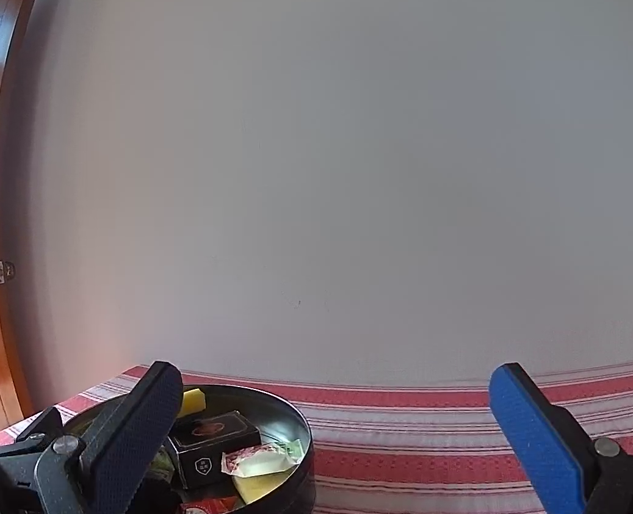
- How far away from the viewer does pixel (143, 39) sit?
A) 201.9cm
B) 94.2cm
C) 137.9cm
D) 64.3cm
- D
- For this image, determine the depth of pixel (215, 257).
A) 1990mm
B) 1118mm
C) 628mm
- C
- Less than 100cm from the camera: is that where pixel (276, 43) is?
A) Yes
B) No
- A
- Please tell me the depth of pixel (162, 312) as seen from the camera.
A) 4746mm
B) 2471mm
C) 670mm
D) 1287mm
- C
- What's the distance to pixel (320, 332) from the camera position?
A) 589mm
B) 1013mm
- A
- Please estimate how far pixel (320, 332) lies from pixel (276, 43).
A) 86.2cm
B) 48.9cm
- B
